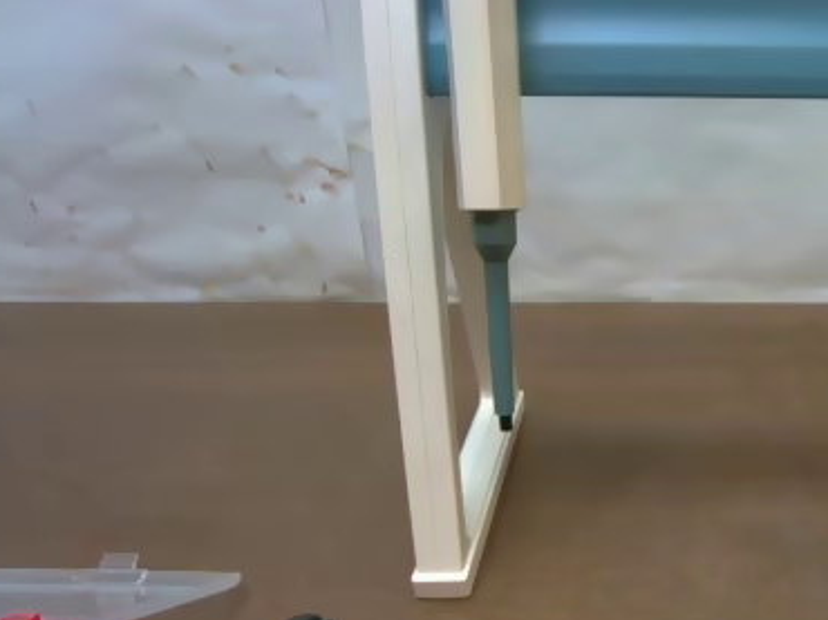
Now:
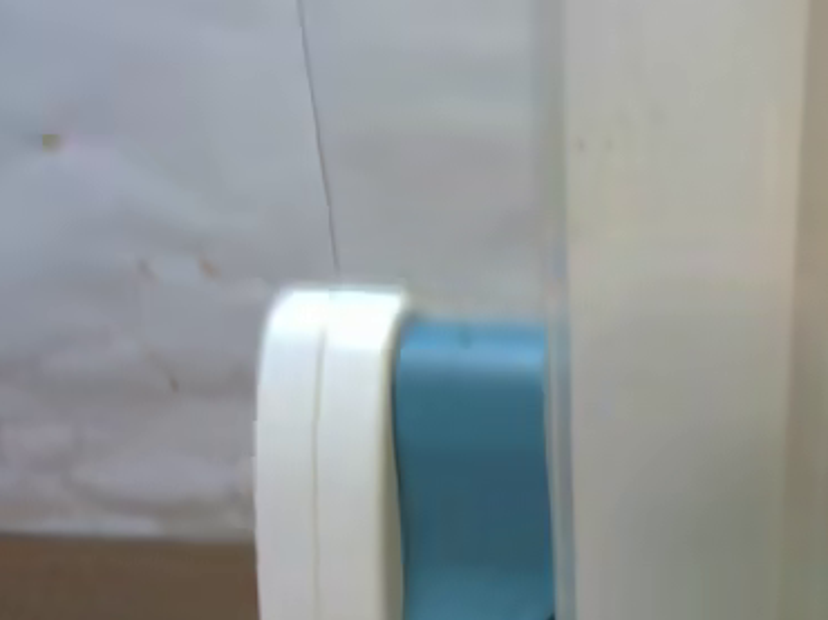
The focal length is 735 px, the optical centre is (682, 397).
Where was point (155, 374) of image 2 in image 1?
[197, 158]
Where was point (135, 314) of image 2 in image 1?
[181, 106]
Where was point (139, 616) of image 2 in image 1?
[199, 338]
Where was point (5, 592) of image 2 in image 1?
[93, 329]
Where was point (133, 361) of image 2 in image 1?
[180, 147]
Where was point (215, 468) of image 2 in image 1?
[246, 239]
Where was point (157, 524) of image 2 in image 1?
[201, 292]
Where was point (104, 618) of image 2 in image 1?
[173, 339]
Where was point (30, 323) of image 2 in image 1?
[98, 117]
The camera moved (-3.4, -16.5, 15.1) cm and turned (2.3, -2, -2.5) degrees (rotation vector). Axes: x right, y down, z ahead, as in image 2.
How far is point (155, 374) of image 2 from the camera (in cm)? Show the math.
Same point in image 1: (197, 158)
Lens distortion: small
Corrected for the turn = (197, 158) rotated by (-2.3, 2, 2.5) degrees = (248, 175)
Disparity in y = 175 - 374 = -199 px
Pixels from centre = 175 - 397 = -222 px
Depth = (focal length * move down - pixels from centre * move ahead) / disparity = (735 * (-16.5) - (-222) * 15.1) / (-199) = (-12127.5 - (-3352.2)) / (-199) = -8775.3 / (-199) = 44.1 cm
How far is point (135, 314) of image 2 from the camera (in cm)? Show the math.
Same point in image 1: (181, 106)
Lens distortion: small
Corrected for the turn = (181, 106) rotated by (-2.3, 2, 2.5) degrees = (237, 126)
Disparity in y = 126 - 314 = -188 px
Pixels from centre = 126 - 397 = -271 px
Depth = (focal length * move down - pixels from centre * move ahead) / disparity = (735 * (-16.5) - (-271) * 15.1) / (-188) = (-12127.5 - (-4092.1)) / (-188) = -8035.4 / (-188) = 42.7 cm
